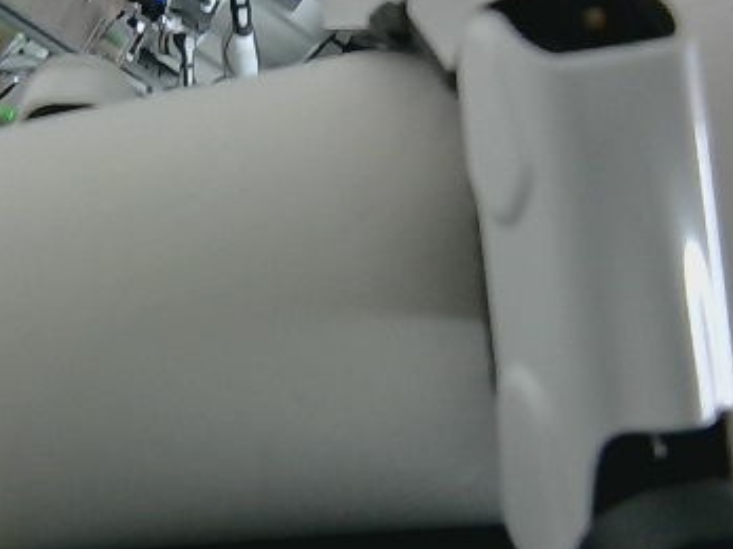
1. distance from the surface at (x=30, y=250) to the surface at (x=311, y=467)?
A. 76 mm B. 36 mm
B
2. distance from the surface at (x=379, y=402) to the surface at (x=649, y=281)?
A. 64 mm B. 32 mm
B
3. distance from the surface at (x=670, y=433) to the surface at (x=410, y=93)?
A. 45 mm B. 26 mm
A
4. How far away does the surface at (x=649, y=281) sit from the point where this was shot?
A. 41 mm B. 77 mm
B
